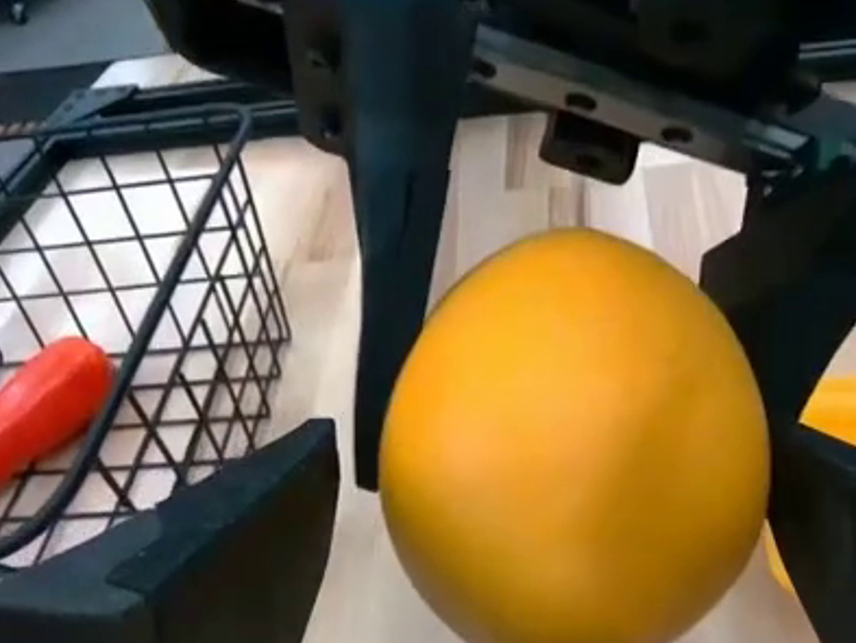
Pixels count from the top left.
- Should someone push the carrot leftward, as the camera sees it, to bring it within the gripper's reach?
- No
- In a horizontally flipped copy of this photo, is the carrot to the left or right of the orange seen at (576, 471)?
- Right
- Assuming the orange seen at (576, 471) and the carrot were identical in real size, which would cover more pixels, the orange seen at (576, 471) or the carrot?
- The orange
